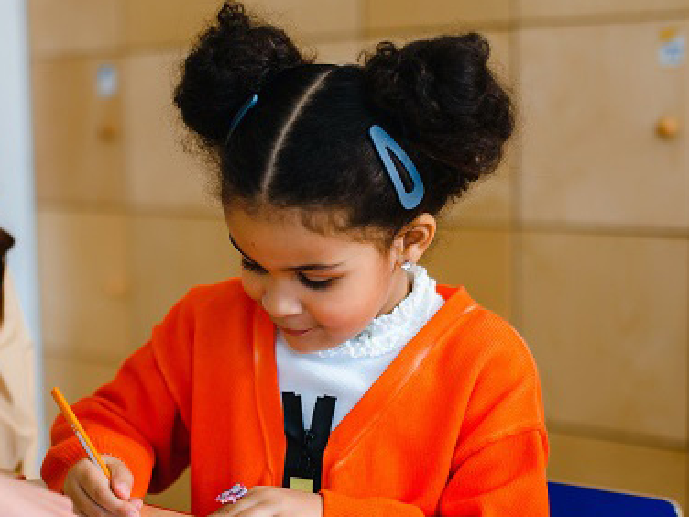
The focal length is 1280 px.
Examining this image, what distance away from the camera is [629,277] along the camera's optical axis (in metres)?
2.51

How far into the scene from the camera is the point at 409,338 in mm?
1409

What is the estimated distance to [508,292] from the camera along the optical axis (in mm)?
2660

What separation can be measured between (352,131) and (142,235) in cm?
195

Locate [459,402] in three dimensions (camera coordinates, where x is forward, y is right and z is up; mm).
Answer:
(1332, 116, -147)

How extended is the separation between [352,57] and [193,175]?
53cm

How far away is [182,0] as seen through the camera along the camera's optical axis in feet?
10.1

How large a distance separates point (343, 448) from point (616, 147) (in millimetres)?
1327

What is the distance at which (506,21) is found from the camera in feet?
8.54

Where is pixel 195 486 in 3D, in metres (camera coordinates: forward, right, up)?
(1.47, -0.17, -0.26)

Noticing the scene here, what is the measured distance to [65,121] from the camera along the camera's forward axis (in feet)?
11.0

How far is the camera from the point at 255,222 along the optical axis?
1321 mm

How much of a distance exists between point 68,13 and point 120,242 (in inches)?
24.4

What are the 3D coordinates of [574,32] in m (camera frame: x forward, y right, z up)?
(2.53, 0.44, 0.44)

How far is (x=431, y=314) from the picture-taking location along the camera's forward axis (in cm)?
143

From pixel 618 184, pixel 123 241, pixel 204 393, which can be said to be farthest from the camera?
pixel 123 241

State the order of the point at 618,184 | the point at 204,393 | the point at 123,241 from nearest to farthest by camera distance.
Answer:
1. the point at 204,393
2. the point at 618,184
3. the point at 123,241

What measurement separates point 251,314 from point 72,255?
2.00 metres

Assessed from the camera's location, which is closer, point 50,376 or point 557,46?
point 557,46

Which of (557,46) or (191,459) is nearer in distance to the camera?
(191,459)

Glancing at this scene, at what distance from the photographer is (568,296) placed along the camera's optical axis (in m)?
2.59

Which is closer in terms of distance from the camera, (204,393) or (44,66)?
(204,393)

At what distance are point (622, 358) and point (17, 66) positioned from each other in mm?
1822
